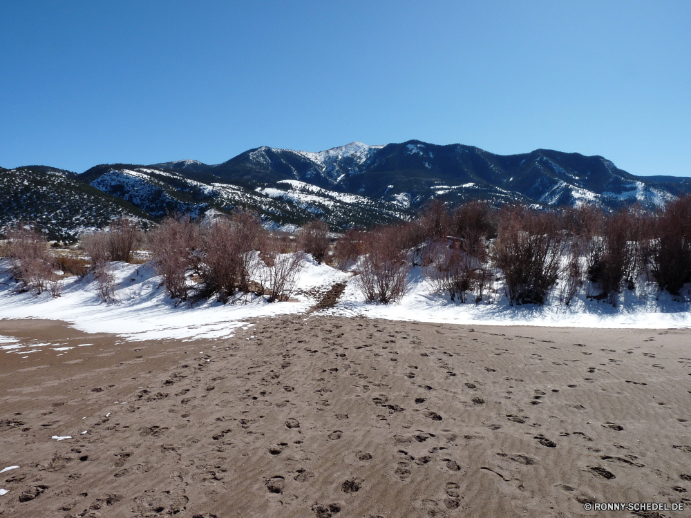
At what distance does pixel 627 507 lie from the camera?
2.43m

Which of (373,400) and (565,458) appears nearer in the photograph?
(565,458)

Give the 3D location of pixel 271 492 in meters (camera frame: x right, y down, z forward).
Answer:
(-0.56, 1.79, 2.63)

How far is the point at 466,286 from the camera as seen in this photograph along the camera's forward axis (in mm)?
12688

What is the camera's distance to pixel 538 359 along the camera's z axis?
584 centimetres

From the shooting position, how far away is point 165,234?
14.6m

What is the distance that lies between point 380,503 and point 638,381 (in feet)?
14.7

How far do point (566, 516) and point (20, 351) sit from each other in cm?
921

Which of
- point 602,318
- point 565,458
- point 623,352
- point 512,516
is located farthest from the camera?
point 602,318

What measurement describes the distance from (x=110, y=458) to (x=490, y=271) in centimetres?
1315

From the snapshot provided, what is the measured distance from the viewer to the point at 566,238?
13375 millimetres

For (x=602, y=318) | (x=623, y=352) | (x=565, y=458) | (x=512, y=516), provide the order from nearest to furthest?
(x=512, y=516) → (x=565, y=458) → (x=623, y=352) → (x=602, y=318)

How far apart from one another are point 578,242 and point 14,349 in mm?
17255

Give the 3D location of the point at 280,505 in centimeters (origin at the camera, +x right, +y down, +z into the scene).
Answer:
(-47, 179, 250)

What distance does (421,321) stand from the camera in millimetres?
9844

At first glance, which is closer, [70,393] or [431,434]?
[431,434]

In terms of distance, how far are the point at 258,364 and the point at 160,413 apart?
6.10ft

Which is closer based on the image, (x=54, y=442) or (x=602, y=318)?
(x=54, y=442)

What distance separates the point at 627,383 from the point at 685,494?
259 centimetres

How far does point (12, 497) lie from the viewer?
262 centimetres

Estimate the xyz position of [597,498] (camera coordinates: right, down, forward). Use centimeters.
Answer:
(185, 176, 252)

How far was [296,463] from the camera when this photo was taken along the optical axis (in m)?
2.99

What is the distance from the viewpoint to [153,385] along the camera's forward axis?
16.0 ft
